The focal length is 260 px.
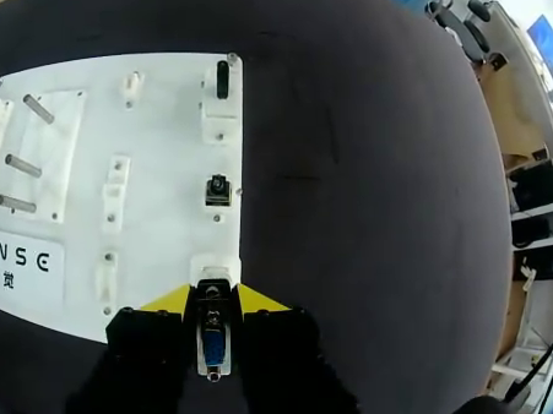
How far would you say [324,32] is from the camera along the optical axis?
25.1 cm

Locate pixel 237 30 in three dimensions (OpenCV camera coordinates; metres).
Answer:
(-0.032, -0.184, 0.223)

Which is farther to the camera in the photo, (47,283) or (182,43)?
(182,43)

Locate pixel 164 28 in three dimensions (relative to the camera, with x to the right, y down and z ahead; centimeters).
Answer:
(-10.6, -18.6, 20.4)

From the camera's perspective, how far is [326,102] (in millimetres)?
231

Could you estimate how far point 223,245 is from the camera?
18.1cm

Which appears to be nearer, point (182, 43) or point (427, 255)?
point (182, 43)

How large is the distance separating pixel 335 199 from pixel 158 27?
24.6 centimetres

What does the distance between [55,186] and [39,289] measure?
8.8 cm

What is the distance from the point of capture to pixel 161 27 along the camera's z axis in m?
0.20

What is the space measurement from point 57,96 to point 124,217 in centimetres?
13.8

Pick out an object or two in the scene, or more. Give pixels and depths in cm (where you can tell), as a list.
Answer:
- white socket block [216, 266]
- small black socket [217, 190]: 16.4 cm
- USB connector [212, 339]: 9.8 cm

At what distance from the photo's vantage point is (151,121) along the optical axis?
0.18 metres

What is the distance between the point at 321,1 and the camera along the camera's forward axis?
0.869ft

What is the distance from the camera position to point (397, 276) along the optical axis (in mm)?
224

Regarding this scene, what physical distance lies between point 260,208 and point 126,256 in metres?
0.11

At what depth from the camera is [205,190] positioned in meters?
0.17
